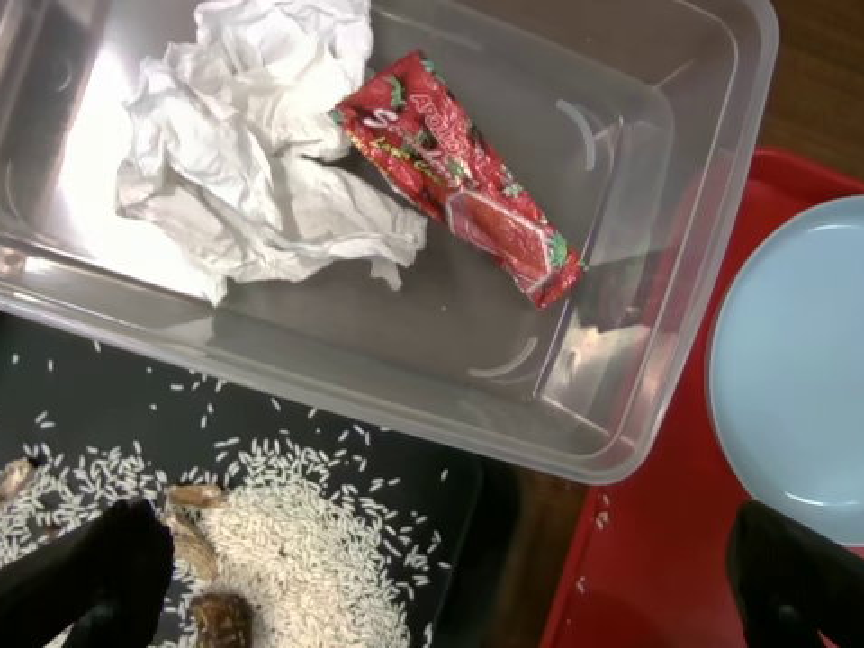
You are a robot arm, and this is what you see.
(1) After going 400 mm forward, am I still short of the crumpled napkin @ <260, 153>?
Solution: nope
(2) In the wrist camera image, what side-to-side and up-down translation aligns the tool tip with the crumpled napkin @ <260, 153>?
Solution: left 77 mm and up 30 mm
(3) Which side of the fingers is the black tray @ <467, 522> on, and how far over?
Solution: right 9 mm
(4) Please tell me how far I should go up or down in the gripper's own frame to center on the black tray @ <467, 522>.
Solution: down 148 mm
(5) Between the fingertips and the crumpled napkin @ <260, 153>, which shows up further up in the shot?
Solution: the crumpled napkin @ <260, 153>
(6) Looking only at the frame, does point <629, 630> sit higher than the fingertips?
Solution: nope
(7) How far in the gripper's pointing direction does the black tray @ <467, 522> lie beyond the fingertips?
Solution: 151 mm
